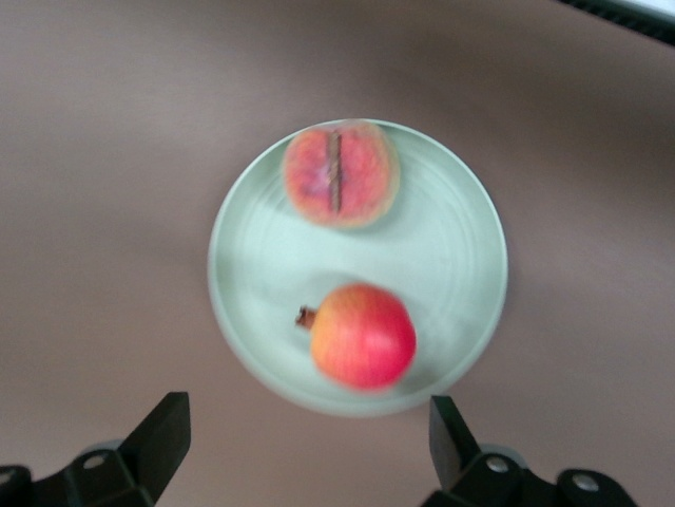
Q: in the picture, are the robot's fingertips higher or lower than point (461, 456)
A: higher
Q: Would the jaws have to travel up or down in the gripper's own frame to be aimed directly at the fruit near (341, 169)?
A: up
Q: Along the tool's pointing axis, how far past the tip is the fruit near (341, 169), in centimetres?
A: 10.1 cm
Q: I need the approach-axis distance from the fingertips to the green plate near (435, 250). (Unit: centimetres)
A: 16.7 cm
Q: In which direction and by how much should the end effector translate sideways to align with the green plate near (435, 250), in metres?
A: 0.088 m right
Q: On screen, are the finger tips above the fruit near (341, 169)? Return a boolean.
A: false
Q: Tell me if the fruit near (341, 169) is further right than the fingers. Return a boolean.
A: true
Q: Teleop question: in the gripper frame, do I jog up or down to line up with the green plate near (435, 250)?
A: up
